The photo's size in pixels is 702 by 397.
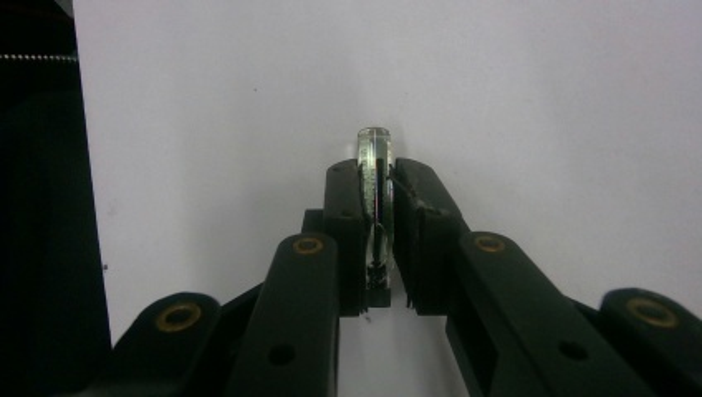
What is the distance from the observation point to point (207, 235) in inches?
4.76

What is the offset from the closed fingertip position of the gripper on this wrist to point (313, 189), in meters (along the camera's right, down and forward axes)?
(-0.021, -0.009, 0.005)

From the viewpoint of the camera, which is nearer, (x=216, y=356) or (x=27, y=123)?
(x=216, y=356)

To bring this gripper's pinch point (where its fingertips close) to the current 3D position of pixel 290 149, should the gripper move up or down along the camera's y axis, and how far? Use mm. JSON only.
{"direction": "up", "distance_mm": 23}

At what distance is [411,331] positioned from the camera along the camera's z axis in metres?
0.105

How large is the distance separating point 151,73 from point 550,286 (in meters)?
0.147

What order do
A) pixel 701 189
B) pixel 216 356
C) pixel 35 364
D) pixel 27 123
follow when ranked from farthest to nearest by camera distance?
pixel 27 123
pixel 35 364
pixel 701 189
pixel 216 356

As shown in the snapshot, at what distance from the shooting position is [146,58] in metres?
0.138

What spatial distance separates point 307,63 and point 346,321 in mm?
87

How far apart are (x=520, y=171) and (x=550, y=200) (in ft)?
0.039

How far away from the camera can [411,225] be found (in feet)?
0.259

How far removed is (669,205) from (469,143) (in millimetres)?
56

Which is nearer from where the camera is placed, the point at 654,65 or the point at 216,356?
the point at 216,356

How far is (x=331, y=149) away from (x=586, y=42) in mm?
85

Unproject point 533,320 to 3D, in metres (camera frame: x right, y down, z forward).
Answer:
(0.027, 0.018, 0.053)

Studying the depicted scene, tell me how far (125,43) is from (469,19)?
130 millimetres

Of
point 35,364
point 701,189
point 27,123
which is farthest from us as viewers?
point 27,123

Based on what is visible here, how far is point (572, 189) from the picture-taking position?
10.3cm

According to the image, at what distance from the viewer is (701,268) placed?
3.73 inches

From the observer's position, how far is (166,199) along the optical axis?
0.414 ft

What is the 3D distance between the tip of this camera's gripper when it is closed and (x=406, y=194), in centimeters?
3.0

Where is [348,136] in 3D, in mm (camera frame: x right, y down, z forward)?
(-1, -20, 118)

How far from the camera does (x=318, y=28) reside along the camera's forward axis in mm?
127

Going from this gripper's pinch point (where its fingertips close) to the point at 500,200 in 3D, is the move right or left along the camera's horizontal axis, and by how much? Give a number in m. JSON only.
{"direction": "right", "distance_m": 0.036}

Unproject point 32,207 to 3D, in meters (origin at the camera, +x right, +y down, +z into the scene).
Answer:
(-0.122, 0.004, 0.137)

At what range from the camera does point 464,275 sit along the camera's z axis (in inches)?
2.71
